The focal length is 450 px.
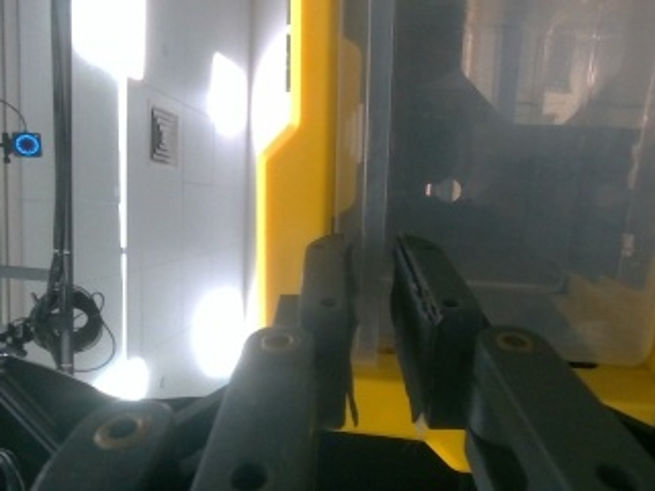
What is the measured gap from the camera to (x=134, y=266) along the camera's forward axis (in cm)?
277.9

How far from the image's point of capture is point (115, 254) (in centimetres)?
262.0

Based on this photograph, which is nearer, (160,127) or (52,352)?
(52,352)

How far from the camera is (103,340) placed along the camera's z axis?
67.68 inches

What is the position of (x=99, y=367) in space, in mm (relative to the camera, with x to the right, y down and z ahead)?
(-875, 467, 1692)

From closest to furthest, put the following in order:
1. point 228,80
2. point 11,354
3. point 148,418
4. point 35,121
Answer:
point 148,418 → point 11,354 → point 35,121 → point 228,80

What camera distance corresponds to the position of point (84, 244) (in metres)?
2.393

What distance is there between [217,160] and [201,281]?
1.049 meters

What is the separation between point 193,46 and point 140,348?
7.575 feet

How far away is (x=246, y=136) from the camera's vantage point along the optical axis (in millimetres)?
4231

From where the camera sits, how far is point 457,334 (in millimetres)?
76

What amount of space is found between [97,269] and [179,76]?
5.307ft

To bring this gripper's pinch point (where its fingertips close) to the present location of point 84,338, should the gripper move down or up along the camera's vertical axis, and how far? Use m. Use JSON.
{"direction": "down", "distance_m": 0.330}

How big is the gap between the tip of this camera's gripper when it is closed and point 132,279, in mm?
2928

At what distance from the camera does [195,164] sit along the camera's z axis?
3490 mm

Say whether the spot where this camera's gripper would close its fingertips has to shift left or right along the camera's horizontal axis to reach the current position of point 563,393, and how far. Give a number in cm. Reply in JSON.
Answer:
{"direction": "right", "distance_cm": 2.4}

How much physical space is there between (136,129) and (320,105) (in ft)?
10.072

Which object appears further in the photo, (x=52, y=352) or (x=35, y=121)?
(x=35, y=121)

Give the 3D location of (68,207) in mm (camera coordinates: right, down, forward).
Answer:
(-878, -128, 1498)

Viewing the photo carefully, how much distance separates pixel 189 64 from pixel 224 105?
1.802ft

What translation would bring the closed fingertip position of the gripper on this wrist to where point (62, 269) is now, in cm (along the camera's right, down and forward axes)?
(-90.7, 7.2, 138.1)

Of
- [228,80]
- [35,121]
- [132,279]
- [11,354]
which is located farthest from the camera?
[228,80]

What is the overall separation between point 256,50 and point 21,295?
10.861 feet

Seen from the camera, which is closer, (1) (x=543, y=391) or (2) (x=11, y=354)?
(1) (x=543, y=391)

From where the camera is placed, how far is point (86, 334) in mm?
1600

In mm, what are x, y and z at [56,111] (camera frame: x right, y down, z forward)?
(-911, -451, 1480)

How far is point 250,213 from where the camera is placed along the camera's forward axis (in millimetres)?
4291
